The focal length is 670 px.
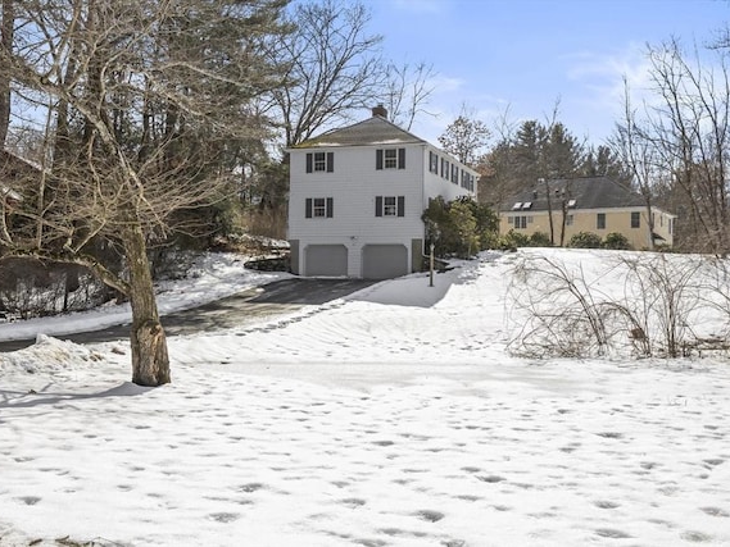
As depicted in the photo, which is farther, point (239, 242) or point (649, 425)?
point (239, 242)

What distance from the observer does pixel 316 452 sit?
518 cm

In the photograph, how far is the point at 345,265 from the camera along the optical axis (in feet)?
98.3

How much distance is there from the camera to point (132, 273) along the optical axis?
26.3 ft

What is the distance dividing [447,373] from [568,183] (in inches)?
1745

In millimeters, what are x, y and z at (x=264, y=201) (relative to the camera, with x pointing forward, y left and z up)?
(38962, 5835, 4186)

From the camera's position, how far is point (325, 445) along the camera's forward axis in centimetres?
545

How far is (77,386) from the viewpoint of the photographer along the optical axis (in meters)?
7.81

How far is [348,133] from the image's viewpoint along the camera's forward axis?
3088 cm

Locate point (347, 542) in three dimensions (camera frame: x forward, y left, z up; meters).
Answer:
(3.29, 0.09, -1.32)

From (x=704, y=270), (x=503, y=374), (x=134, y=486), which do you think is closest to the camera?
(x=134, y=486)

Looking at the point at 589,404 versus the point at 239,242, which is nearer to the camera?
the point at 589,404

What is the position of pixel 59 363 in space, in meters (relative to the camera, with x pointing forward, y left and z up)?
(9.06, 4.16, -1.22)

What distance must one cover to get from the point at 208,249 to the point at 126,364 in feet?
76.2

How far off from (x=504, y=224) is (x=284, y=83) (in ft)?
97.5

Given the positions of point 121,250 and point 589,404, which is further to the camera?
point 121,250

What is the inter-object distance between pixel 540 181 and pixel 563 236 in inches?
319

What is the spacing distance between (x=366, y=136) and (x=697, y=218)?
1992 cm

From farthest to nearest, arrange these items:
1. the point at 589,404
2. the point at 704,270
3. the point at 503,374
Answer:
the point at 704,270, the point at 503,374, the point at 589,404

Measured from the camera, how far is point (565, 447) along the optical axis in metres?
5.37

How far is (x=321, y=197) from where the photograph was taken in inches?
1188

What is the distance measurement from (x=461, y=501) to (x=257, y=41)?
951 inches

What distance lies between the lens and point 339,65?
130 feet
